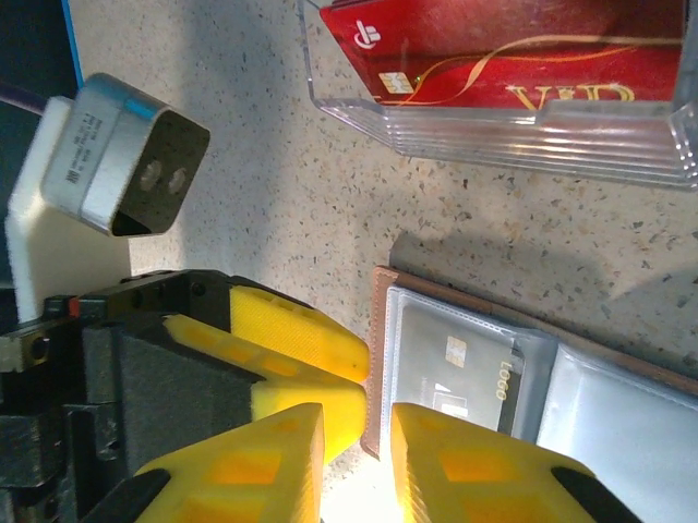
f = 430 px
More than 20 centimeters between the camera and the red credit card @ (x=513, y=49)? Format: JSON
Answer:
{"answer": false}
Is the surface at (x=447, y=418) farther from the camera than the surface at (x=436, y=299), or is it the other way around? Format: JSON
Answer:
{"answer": "surface at (x=436, y=299)"}
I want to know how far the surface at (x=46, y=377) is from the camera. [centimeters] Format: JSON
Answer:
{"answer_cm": 12.0}
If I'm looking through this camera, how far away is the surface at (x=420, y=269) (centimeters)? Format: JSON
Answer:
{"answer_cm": 18.1}
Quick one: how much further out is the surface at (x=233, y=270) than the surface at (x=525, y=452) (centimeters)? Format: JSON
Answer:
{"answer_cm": 24.8}
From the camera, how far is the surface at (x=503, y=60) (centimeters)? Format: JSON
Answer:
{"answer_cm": 10.3}
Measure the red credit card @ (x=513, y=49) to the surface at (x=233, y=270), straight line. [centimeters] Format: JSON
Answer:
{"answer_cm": 25.5}
